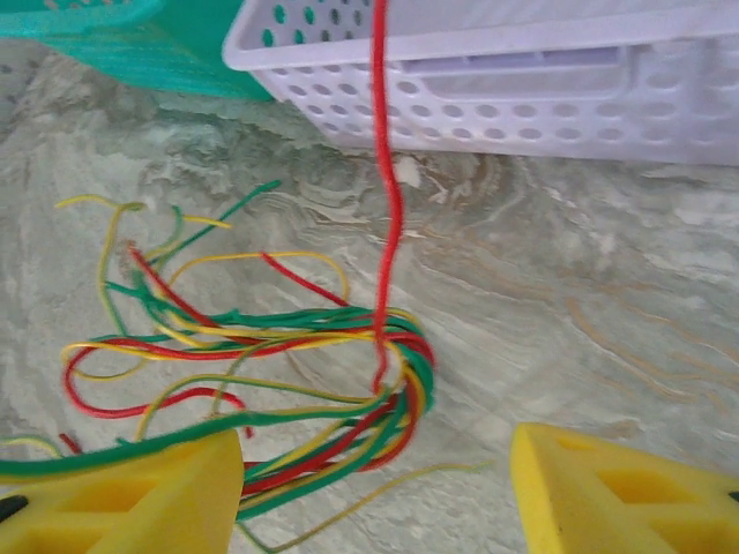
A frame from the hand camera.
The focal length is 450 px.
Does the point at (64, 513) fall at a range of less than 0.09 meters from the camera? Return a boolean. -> true
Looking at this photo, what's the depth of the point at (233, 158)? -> 30.2 centimeters
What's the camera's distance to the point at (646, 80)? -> 13.2 centimeters
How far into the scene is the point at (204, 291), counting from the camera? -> 27.0 centimeters
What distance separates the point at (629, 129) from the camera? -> 16.2 centimeters
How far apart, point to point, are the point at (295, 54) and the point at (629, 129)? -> 12.9 centimeters
